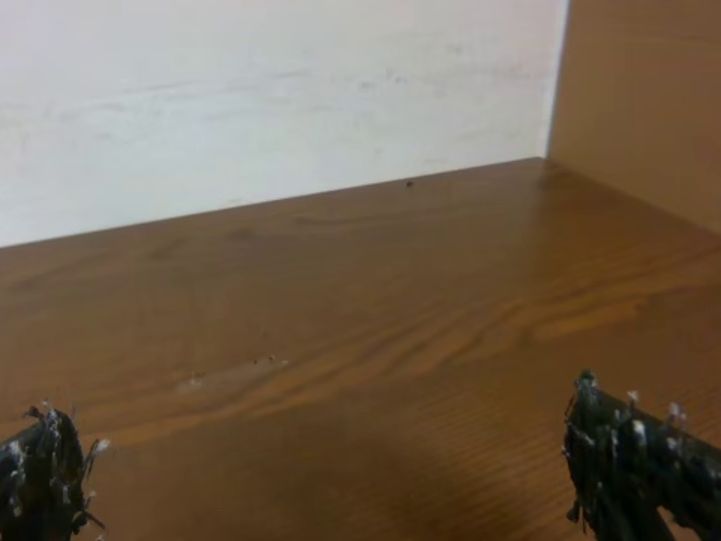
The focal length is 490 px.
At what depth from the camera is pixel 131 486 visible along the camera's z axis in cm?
27.3

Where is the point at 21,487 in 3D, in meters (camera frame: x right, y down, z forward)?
(-0.055, 0.035, 0.073)

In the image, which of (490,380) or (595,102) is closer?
(490,380)

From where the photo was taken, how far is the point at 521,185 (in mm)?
671

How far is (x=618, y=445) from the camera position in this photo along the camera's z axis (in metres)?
0.08

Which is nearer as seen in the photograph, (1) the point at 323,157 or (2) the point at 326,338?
(2) the point at 326,338

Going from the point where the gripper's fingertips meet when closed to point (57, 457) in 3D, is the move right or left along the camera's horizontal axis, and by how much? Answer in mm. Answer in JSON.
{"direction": "left", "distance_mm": 45}

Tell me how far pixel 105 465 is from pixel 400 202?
0.45 m

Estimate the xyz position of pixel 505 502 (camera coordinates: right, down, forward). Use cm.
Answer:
(7.8, 12.7, 27.4)

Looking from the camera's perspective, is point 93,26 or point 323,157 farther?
point 323,157

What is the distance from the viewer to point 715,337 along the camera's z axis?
1.312 feet

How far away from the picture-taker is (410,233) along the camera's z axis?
55.0 centimetres

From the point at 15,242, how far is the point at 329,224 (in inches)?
14.46

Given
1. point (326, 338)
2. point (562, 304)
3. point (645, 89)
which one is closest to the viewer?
point (326, 338)

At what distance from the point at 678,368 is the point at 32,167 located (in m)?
0.63

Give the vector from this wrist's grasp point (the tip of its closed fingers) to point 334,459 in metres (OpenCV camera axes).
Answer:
(-0.006, 0.080, 0.200)

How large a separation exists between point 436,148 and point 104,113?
42.1 cm

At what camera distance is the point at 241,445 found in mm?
301

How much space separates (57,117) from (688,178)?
0.69 metres

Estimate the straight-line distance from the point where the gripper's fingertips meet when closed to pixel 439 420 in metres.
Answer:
0.24

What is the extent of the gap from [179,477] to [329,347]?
146 mm

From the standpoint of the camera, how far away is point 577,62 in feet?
2.18

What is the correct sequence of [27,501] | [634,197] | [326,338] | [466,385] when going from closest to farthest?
[27,501] → [466,385] → [326,338] → [634,197]

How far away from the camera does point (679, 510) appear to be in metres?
0.07

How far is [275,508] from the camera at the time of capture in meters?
0.27

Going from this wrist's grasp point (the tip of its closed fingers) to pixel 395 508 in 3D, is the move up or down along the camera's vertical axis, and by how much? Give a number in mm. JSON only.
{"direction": "down", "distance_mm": 95}

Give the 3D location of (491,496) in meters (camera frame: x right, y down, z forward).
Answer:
(0.072, 0.125, 0.278)
